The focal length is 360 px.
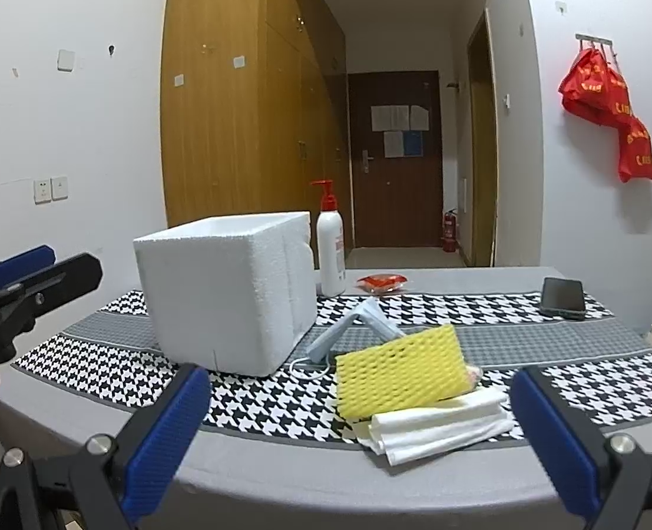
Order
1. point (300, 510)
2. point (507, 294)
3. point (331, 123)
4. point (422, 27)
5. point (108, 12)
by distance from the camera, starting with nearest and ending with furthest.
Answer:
point (300, 510) → point (507, 294) → point (108, 12) → point (331, 123) → point (422, 27)

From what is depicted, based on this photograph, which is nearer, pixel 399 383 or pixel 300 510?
pixel 300 510

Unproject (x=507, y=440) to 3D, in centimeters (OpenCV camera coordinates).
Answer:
(14.9, 14.9, 24.9)

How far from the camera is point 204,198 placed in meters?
1.751

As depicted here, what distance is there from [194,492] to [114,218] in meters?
1.520

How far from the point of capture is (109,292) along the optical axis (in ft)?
4.599

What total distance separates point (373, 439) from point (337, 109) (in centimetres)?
348.7

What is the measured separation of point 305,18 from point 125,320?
2.448m

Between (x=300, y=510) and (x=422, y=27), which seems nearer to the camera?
(x=300, y=510)

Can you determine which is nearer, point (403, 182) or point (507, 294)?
point (507, 294)

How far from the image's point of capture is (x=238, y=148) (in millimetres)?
1638

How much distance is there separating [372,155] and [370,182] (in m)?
0.312

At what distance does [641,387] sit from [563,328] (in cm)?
16.7

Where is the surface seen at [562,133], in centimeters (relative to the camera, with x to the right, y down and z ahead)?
(96.6, -54.9, 118.9)

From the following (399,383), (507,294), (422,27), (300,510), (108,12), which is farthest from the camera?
(422,27)

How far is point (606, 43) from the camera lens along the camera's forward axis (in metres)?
1.000

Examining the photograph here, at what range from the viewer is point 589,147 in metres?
1.168

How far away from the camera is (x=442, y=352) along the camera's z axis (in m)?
0.287

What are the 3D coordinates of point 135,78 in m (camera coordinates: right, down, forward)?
(-0.965, -0.912, 1.434)

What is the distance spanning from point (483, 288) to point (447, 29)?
3971 mm

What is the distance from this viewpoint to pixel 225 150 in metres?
1.655

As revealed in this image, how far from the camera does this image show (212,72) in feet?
5.117

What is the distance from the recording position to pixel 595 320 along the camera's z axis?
421mm
